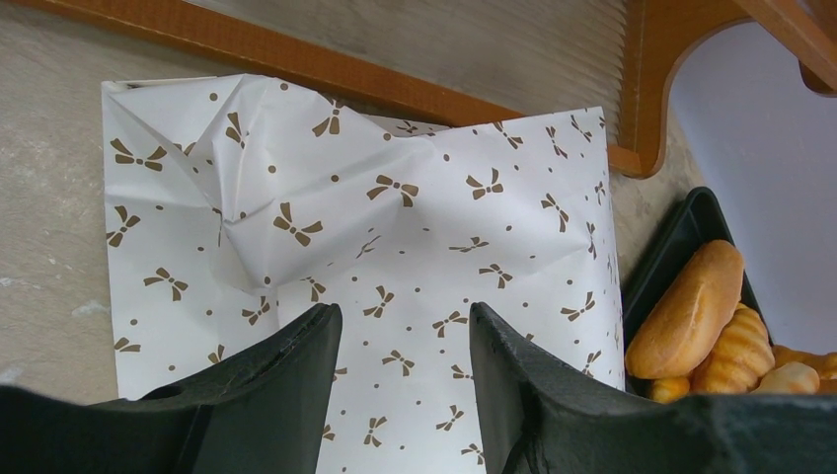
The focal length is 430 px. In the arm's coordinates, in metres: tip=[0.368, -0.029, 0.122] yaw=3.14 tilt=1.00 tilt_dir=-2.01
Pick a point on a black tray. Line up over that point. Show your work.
Black tray: pixel (654, 280)
Spot straight below the gripper: (339, 295)
Error right in the image ≈ 0.359 m
Error up in the image ≈ -0.008 m (measured in the arm's xy plane; from this camera angle, the point appears above the landing spot)
Image right, in the arm's axes = (cos(yaw), sin(yaw)) = (cos(3.14), sin(3.14)) = (-1.000, 0.002)
Image up, in the arm's axes = (-sin(yaw), cos(yaw)) = (-0.002, -1.000)
Move = error right · image right + error up · image up = 0.359 · (-1.000, 0.002) + (-0.008) · (-0.002, -1.000) = (-0.359, 0.009) m
Target = tip + move = (0.368, -0.029) + (-0.359, 0.009) = (0.009, -0.020) m
Distance to move = √((-0.359)² + 0.009²) = 0.359 m
Already lined up (within 0.02 m)? 0.359 ≥ 0.02, so no
